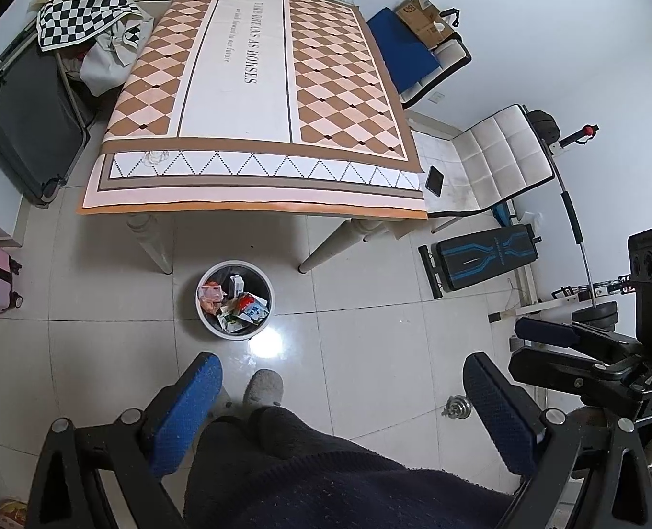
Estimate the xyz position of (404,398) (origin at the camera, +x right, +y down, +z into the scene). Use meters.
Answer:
(0.351, 0.611, 1.207)

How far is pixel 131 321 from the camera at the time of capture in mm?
882

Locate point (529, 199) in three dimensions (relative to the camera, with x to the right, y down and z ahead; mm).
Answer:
(1556, -509, 1840)

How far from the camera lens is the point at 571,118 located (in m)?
1.397

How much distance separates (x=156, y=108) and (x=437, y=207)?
999 mm

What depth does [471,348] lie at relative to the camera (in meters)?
1.458

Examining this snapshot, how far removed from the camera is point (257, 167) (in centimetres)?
46.8

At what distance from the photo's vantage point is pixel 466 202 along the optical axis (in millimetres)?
1179

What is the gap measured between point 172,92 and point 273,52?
286mm

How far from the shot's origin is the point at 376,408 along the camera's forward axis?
3.740 ft

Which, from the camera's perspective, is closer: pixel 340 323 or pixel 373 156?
pixel 373 156

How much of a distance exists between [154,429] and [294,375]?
1.060 metres

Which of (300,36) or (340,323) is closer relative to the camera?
(300,36)

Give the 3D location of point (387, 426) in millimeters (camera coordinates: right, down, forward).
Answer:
(263, 709, 1130)

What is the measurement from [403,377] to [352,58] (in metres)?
1.265

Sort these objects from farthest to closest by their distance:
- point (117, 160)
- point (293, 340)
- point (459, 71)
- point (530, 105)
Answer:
point (530, 105)
point (459, 71)
point (293, 340)
point (117, 160)

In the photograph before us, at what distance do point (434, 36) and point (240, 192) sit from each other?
3.944 ft

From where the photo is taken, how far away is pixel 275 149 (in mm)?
492

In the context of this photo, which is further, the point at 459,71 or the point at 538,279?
the point at 538,279

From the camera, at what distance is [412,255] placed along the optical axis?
147.1cm

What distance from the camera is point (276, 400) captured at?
95.4cm

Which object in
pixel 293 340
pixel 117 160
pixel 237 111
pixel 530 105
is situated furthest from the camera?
pixel 530 105

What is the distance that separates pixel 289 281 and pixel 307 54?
82.9 cm
